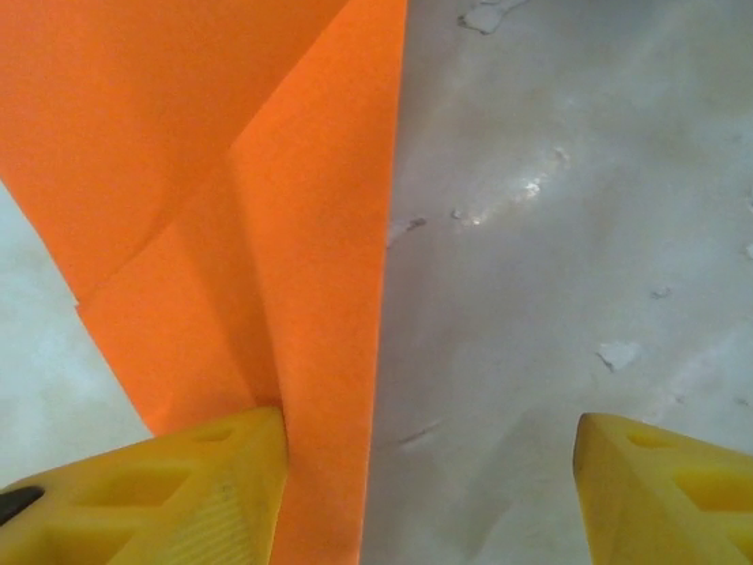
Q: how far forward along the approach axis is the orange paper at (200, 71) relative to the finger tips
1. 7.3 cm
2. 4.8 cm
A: 2. 4.8 cm
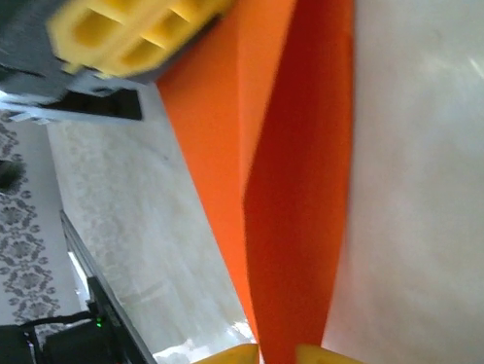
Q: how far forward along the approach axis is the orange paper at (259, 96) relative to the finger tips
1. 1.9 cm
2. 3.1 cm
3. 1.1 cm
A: 2. 3.1 cm
